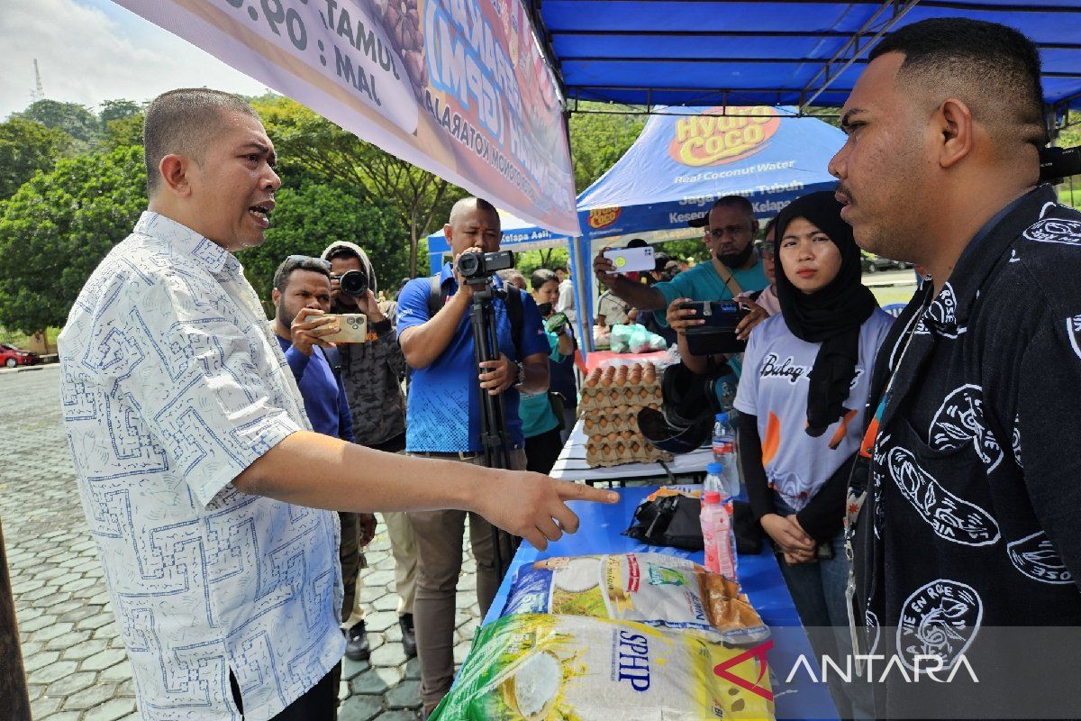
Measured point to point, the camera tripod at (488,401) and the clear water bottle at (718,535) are 0.80 m apart.
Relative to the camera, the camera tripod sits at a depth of 2.15 m.
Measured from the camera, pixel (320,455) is 1.07 m away.
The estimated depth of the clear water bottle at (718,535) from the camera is 1.64 m.
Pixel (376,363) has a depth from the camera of 2.80 m.
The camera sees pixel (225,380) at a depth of 1.09 m.
